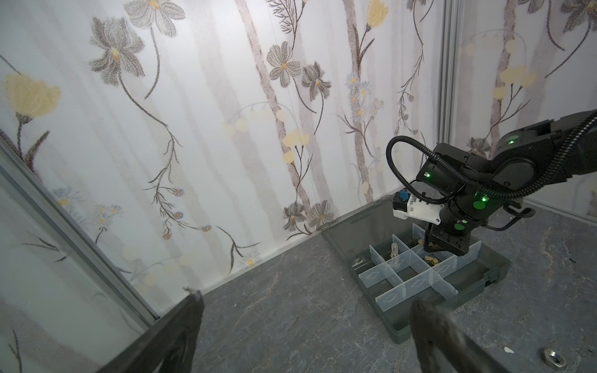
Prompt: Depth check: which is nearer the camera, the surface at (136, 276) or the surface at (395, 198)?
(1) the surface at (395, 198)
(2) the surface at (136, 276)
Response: (1)

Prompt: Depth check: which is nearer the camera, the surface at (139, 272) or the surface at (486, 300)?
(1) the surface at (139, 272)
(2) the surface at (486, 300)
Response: (2)

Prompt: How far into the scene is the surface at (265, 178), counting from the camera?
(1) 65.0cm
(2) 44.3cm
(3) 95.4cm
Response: (1)

